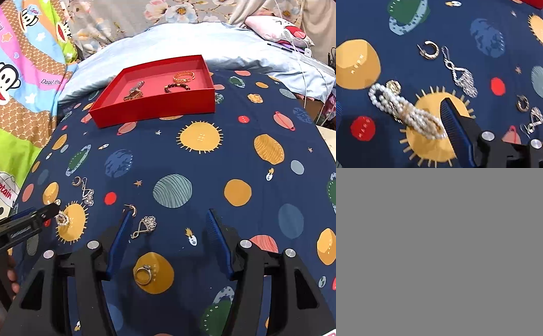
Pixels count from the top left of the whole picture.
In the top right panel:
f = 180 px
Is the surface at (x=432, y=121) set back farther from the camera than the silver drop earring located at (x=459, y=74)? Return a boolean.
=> False
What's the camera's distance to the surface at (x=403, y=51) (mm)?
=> 161 millimeters
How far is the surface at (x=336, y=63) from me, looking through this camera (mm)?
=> 133 millimeters
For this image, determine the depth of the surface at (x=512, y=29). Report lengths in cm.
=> 23.1 centimeters
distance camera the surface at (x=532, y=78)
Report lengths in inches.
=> 8.4 inches
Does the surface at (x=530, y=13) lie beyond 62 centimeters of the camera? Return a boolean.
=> False
